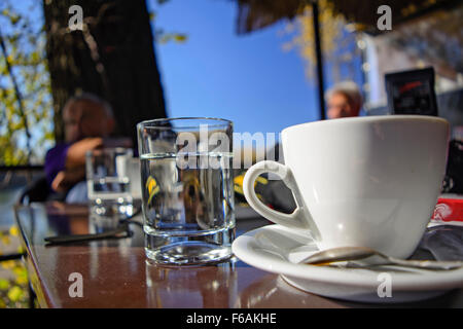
What depth does the camera see the white coffee cup at?
a. 18.7 centimeters
b. 12.5 centimeters
c. 28.1 centimeters

c. 28.1 centimeters

Camera-wise, the blurred water glass at <109, 182> or the drinking glass at <186, 189>, which is closer?
a. the blurred water glass
b. the drinking glass

b. the drinking glass

How far away does the point at <380, 220> sit from the point where this was shot?
a. 6.3 centimeters
b. 13.4 centimeters
c. 3.0 centimeters
d. 28.5 centimeters

d. 28.5 centimeters

Let me know how far beyond the point at <412, 159> the point at <403, 88> sits along the viewing direction.
a. 19.1 centimeters
b. 4.7 centimeters
c. 12.0 centimeters
d. 7.5 centimeters

a. 19.1 centimeters

Depth estimate for the point at <354, 188>, please.
a. 16.7 centimeters
b. 47.8 centimeters
c. 28.2 centimeters
d. 9.8 centimeters

c. 28.2 centimeters

Report the point-to-point distance between the drinking glass at <186, 189> and the white coffee cup at <360, 179>.
a. 19.9 centimeters
b. 11.3 centimeters

b. 11.3 centimeters

